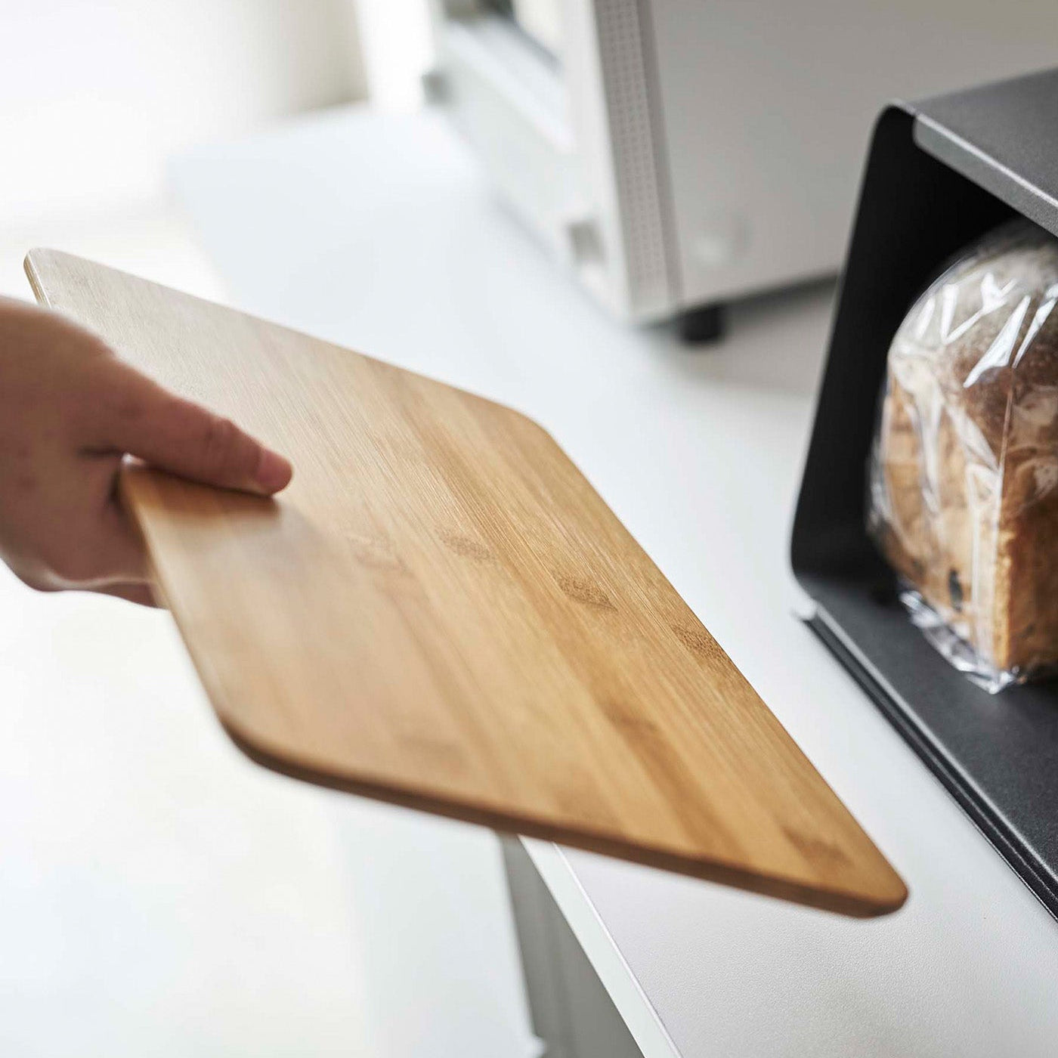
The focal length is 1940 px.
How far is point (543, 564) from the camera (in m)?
0.607
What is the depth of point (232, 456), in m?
0.581
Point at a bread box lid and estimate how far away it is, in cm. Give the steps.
Pixel: (453, 613)
Endpoints: (28, 270), (885, 911)
Apparent size = sqrt((885 - 28)**2 + (911 - 270)**2) = 1070 px
True size ~ 31.0 cm
Distance = focal length * true size / apparent size = 1940 * 31.0 / 1070 = 56.2 cm
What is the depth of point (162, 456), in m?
0.582
